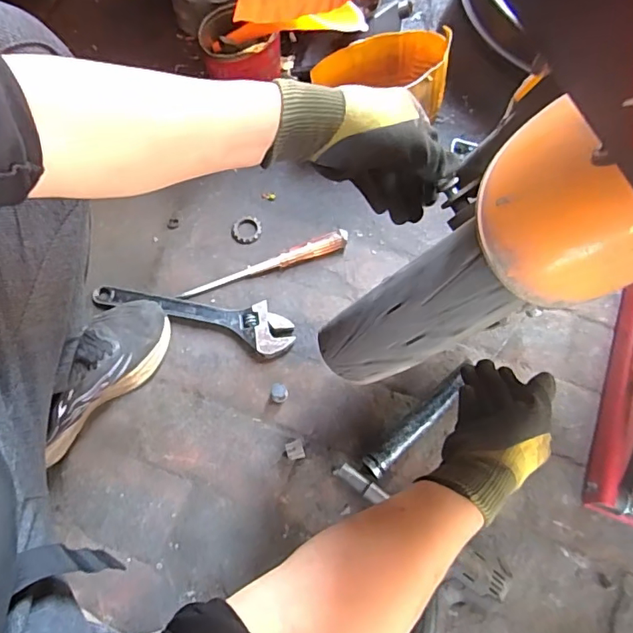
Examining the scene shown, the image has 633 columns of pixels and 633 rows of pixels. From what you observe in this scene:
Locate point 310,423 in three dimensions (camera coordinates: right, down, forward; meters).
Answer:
(-0.007, 0.138, 0.649)

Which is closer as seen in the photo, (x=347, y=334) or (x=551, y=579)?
(x=347, y=334)

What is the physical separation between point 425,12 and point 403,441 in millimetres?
808

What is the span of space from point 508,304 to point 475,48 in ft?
2.322

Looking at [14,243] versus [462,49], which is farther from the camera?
[462,49]

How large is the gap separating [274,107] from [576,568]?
2.011 ft

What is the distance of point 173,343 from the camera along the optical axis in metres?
0.689

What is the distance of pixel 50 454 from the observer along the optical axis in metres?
0.624

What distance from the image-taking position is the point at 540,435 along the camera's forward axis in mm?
464

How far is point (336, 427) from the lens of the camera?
2.129 feet

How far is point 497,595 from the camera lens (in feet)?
1.735

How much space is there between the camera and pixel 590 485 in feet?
2.000

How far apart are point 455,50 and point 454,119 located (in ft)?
0.363

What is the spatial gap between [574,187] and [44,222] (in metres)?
0.360

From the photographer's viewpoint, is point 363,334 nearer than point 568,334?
Yes

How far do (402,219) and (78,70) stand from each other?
0.983ft

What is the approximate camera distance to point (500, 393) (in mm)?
510

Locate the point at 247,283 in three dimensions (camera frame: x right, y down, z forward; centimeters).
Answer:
(-10.1, -4.8, 73.1)

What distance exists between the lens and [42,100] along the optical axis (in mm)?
302

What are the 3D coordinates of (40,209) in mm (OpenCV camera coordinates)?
(-207, -80, 375)

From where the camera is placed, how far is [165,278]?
28.72 inches

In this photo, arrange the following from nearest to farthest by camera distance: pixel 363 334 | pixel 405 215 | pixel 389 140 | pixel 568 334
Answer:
pixel 363 334 < pixel 389 140 < pixel 405 215 < pixel 568 334

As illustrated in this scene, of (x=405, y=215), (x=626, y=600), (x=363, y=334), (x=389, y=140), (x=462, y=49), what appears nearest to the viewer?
(x=363, y=334)
